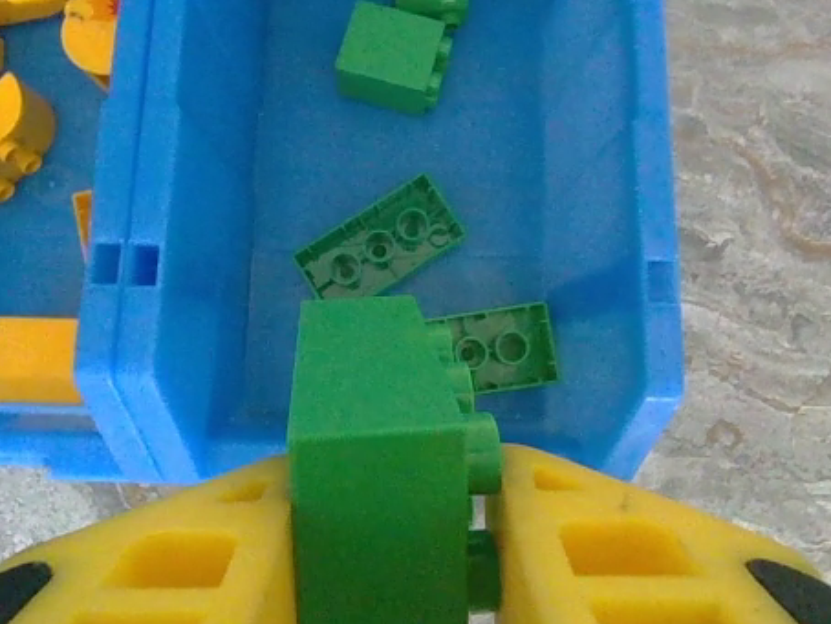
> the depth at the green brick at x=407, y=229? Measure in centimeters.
29.2 cm.
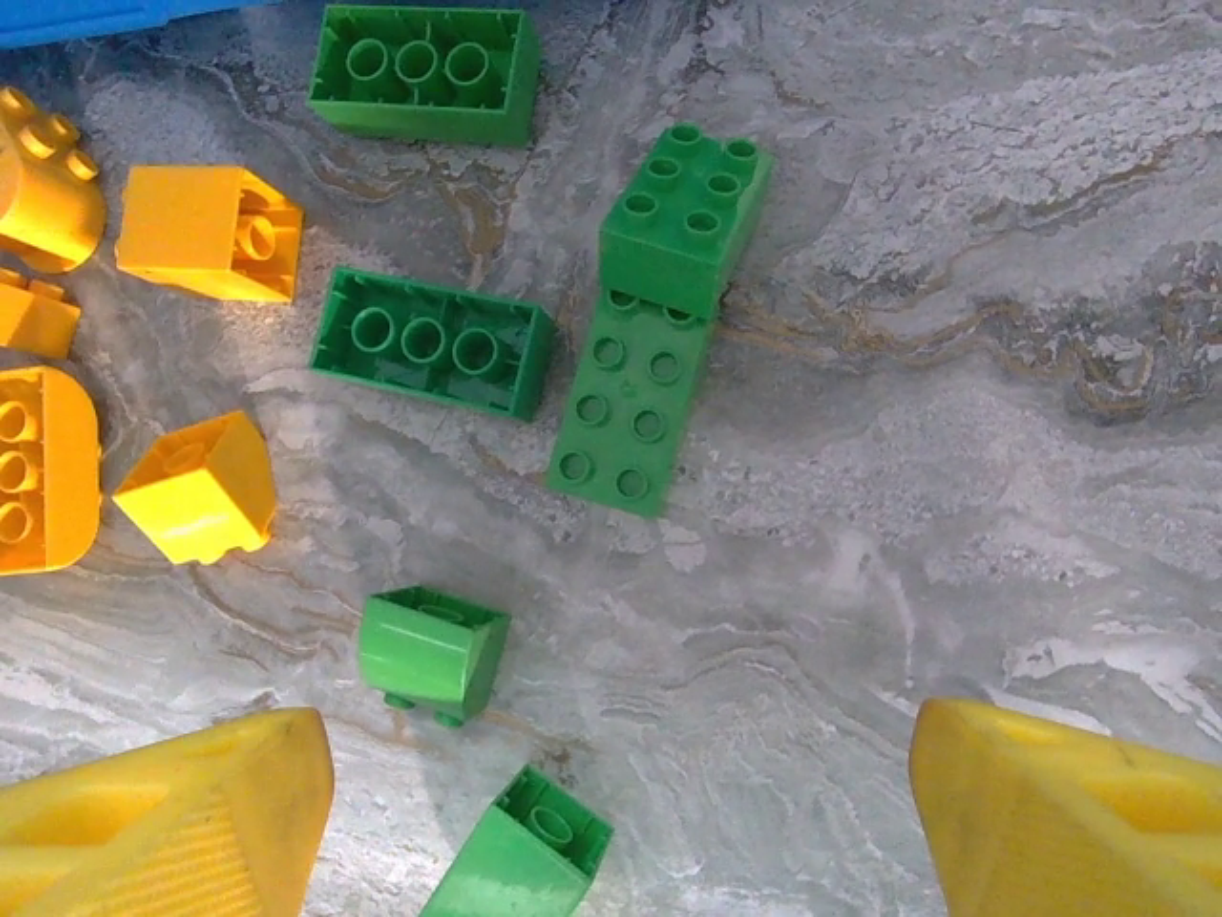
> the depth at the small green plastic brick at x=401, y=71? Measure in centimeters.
21.8 cm.
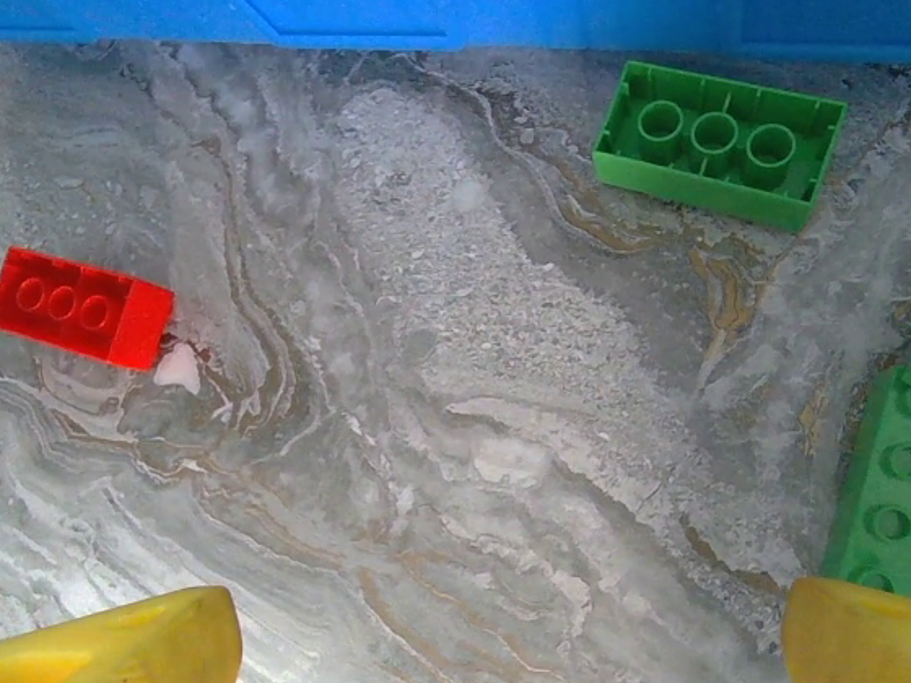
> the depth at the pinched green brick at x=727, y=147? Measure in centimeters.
17.9 cm.
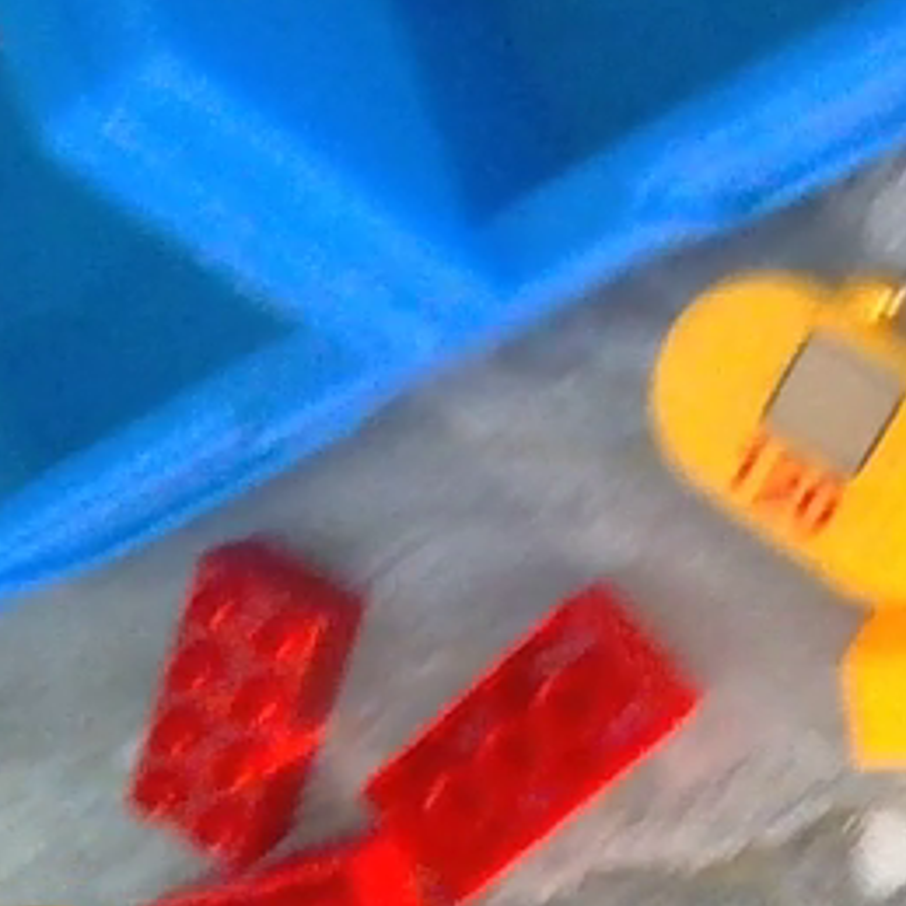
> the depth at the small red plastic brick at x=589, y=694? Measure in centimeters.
25.8 cm.
